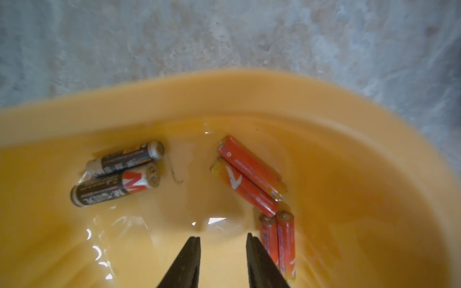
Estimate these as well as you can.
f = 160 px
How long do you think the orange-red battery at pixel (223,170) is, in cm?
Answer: 4.3
